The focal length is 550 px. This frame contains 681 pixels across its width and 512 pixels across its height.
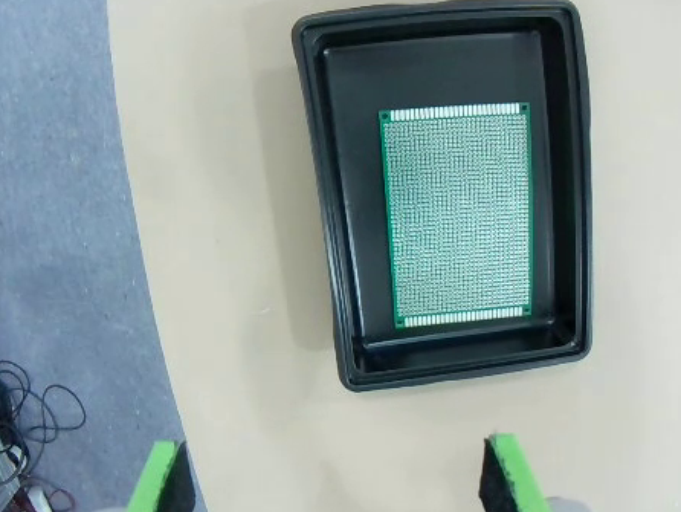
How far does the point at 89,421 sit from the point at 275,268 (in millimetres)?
1302

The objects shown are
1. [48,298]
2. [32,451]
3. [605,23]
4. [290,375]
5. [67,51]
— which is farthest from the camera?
[32,451]

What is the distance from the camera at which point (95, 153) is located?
3.758ft

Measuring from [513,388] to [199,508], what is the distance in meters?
1.343

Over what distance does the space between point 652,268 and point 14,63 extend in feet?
4.349

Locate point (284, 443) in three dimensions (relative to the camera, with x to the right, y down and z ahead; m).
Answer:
(-0.035, 0.119, 0.334)

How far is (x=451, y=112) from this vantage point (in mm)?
274

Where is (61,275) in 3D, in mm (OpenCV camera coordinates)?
(-682, 43, 1228)

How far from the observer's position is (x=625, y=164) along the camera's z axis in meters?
0.282

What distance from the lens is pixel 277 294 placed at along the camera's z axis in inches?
12.04

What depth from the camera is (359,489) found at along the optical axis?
34.3 cm

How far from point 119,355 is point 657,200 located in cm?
126.9

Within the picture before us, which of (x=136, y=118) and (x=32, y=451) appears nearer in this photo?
(x=136, y=118)

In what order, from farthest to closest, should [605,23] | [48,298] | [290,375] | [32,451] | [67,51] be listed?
[32,451] → [48,298] → [67,51] → [290,375] → [605,23]

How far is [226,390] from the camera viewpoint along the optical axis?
0.323 meters

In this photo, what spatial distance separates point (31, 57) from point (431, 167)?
1.184 meters

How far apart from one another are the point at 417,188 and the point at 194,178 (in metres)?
0.119

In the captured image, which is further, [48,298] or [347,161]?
[48,298]

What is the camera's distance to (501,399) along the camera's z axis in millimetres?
323

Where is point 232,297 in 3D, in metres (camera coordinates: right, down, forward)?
(-0.061, 0.023, 0.307)

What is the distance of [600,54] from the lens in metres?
0.266

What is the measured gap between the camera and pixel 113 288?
1.234 metres
